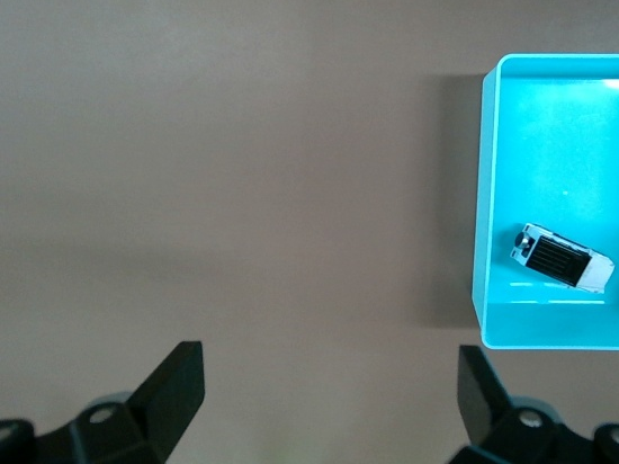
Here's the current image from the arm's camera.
The toy at (561, 258) within 8 inches of the fingers' ends?
No.
Along the approach axis, how far is the bin at (486, 204) ahead of the jaws (inches)? Digits only.
11.8
Where is the bin at (486, 204) left-right relative to the gripper fingers, and how far (inches)? Digits only. Use signs: + is left.
-5.7
vertical distance from gripper axis to the bin at (486, 204) (gripper frame) (inches)? Digits only. Use signs: + is up.
+0.6
